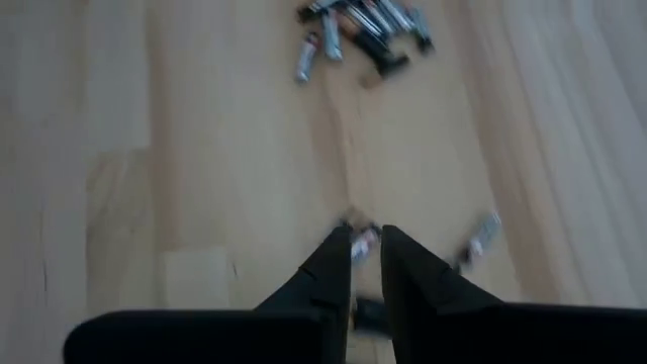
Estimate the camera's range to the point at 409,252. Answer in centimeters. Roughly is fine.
about 8 centimeters
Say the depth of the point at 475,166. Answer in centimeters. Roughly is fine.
about 26 centimeters
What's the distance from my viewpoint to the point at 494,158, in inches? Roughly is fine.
about 10 inches
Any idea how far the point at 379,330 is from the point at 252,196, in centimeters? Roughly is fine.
about 13 centimeters
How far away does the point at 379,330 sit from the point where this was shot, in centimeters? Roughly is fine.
about 22 centimeters
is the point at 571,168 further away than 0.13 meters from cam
yes
